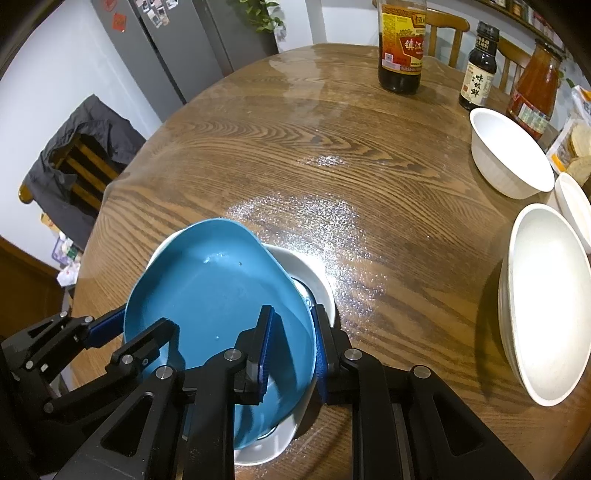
[request] Depth estimate for point [201, 160], please.
Options: 134 millimetres | 239 millimetres | 75 millimetres | 429 millimetres
[reply] 239 millimetres
[request] How far does the camera sit from point [174, 123]?
Options: 147 millimetres | 306 millimetres
[reply] 306 millimetres
[request] camera to point [102, 188] distance pls
Options: 927 millimetres | 611 millimetres
[reply] 611 millimetres
[request] Could you figure out which of point [235, 65] and point [186, 145] is farther away?
Options: point [186, 145] | point [235, 65]
[reply] point [235, 65]
